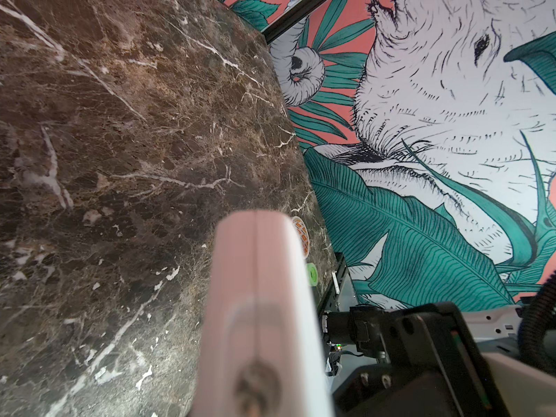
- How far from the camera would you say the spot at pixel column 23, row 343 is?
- 15.6 centimetres
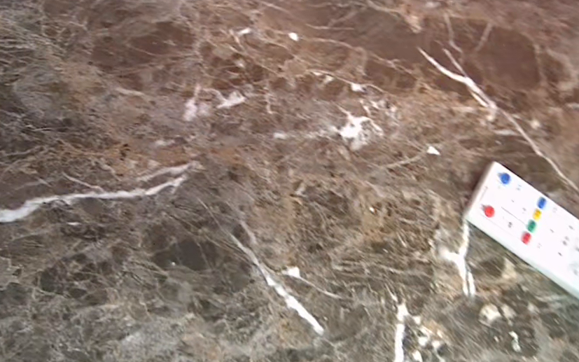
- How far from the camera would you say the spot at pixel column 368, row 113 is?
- 36.5 centimetres
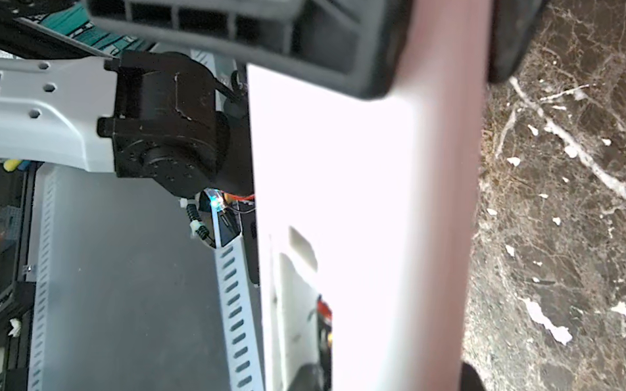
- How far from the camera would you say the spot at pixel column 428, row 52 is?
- 4.7 centimetres
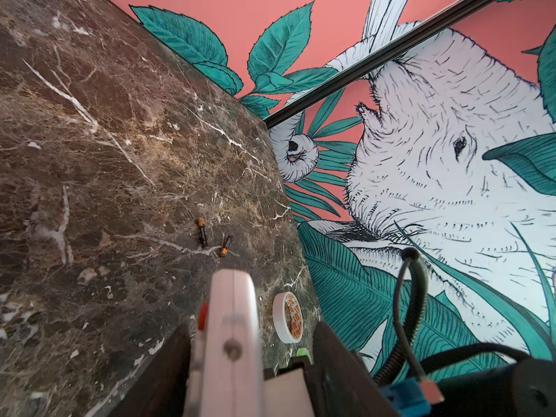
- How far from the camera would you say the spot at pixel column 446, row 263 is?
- 68.2 centimetres
